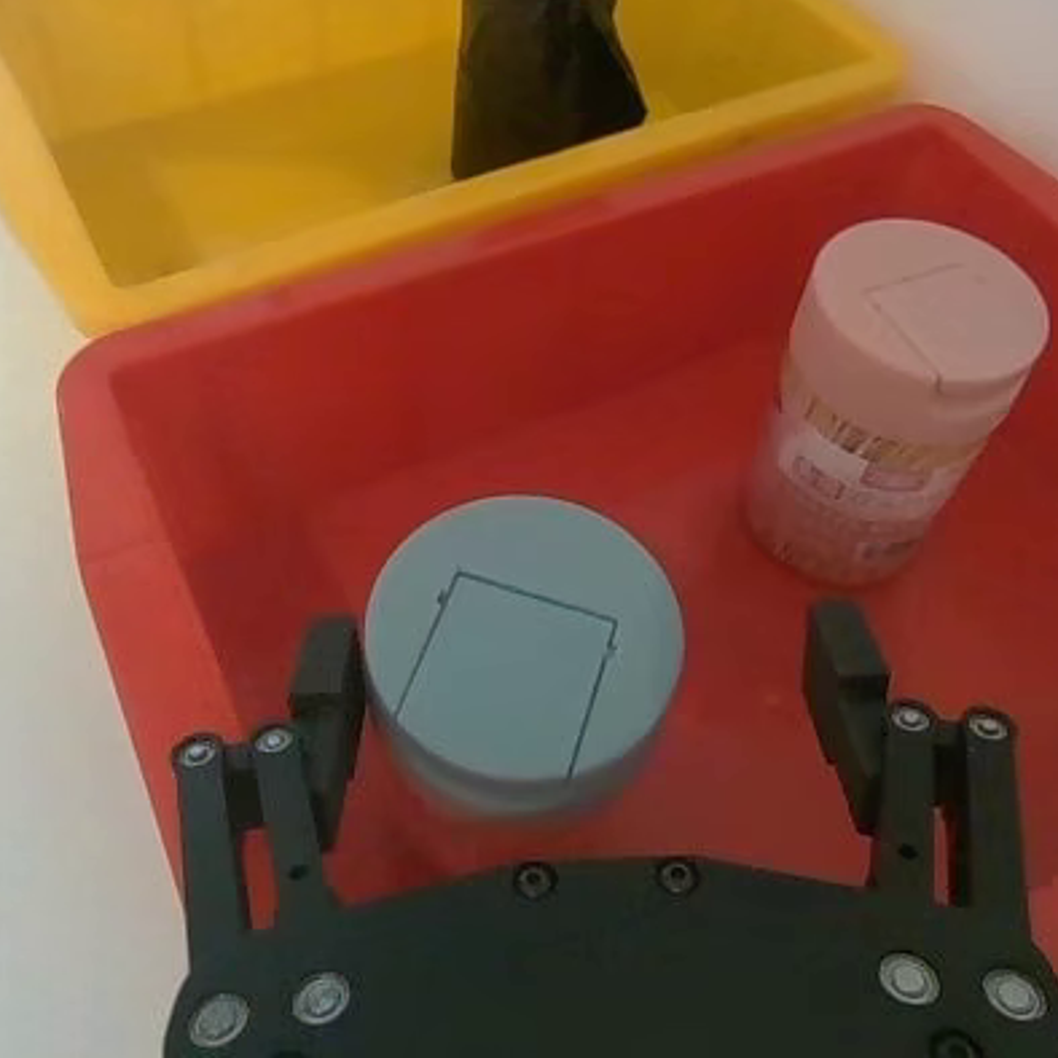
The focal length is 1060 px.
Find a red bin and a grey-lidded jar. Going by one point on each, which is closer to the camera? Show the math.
Red bin: at (186, 465), depth ≈ 23.5 cm
Grey-lidded jar: at (522, 653), depth ≈ 16.6 cm
Comparison: 16.6 < 23.5
Answer: grey-lidded jar
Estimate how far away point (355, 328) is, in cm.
23.2
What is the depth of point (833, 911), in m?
0.11
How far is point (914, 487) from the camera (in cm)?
22.9
